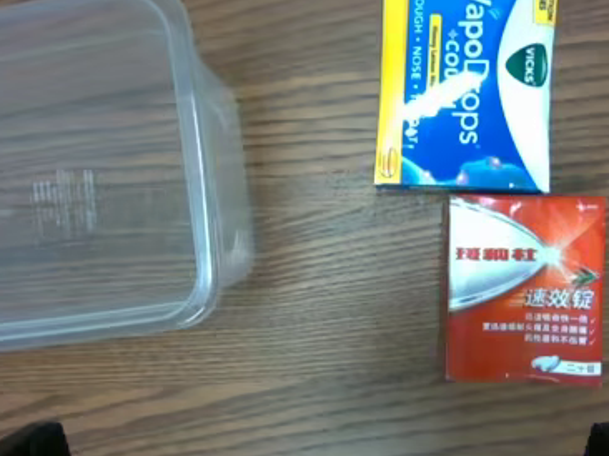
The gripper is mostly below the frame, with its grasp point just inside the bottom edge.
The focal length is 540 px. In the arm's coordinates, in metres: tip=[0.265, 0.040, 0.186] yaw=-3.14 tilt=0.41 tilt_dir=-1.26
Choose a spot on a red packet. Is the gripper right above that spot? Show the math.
Red packet: at (524, 328)
Going straight down, the gripper lands at: (366, 304)
Gap right in the image: about 0.075 m
Gap up in the image: about -0.005 m
Image right, in the arm's axes = (cos(yaw), sin(yaw)) = (cos(-3.14), sin(-3.14)) = (-1.000, -0.002)
Image up, in the arm's axes = (-sin(yaw), cos(yaw)) = (0.002, -1.000)
Move = gap right * image right + gap up * image up = 0.075 * (-1.000, -0.002) + (-0.005) * (0.002, -1.000) = (-0.075, 0.005) m
New position = tip + move = (0.265, 0.040) + (-0.075, 0.005) = (0.190, 0.045) m
Length of the move = sqrt((-0.075)^2 + 0.005^2) = 0.075 m
Lined up (within 0.02 m)? 0.075 >= 0.02, so no
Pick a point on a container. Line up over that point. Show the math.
Container: at (17, 130)
Going straight down, the gripper lands at: (366, 304)
Gap right in the image: about -0.208 m
Gap up in the image: about 0.096 m
Image right, in the arm's axes = (cos(yaw), sin(yaw)) = (cos(-3.14), sin(-3.14)) = (-1.000, -0.002)
Image up, in the arm's axes = (-sin(yaw), cos(yaw)) = (0.002, -1.000)
Move = gap right * image right + gap up * image up = -0.208 * (-1.000, -0.002) + 0.096 * (0.002, -1.000) = (0.208, -0.096) m
New position = tip + move = (0.265, 0.040) + (0.208, -0.096) = (0.473, -0.056) m
Length of the move = sqrt(0.208^2 + (-0.096)^2) = 0.229 m
Lined up before the move (within 0.02 m)? 0.229 >= 0.02, so no
